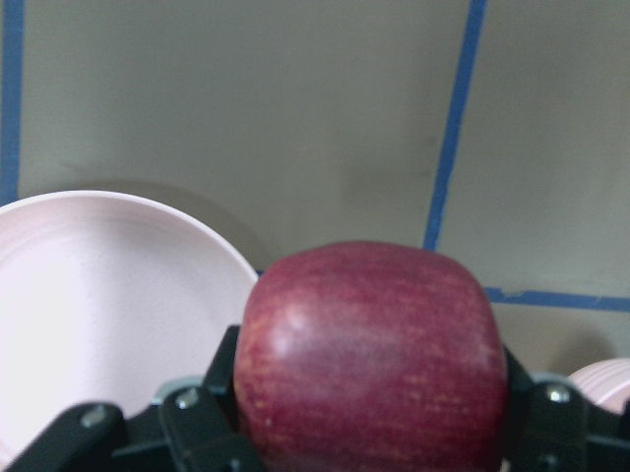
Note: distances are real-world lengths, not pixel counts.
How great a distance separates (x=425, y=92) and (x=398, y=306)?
191mm

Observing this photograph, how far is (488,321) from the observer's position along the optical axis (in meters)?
0.126

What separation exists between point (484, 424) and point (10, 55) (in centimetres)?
27.3

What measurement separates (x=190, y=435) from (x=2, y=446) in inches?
9.04

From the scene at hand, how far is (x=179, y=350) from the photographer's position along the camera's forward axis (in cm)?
26.6

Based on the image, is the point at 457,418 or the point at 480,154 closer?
the point at 457,418

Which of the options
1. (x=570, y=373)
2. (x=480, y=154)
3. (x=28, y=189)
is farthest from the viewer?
(x=570, y=373)

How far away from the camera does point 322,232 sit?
0.276 metres

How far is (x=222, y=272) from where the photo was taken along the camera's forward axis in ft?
0.833

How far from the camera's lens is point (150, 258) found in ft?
0.847

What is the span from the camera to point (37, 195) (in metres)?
0.253

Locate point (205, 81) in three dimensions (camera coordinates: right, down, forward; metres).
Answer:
(-0.062, -0.084, 0.249)

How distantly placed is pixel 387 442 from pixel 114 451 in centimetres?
6.2

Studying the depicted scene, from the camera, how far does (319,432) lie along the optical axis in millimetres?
108

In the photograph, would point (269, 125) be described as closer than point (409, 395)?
No

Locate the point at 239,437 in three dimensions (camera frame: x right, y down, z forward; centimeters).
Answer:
(-1.6, 4.2, 9.4)

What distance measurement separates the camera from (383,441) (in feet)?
0.351

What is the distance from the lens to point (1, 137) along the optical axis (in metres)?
0.241

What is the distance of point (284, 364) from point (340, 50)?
199 millimetres

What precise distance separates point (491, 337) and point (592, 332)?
0.241 meters

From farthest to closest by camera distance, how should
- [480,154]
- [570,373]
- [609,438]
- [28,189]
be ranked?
[570,373] > [480,154] > [28,189] > [609,438]

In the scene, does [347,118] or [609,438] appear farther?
[347,118]

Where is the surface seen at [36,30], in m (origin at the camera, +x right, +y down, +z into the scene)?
(-0.145, -0.105, 0.232)
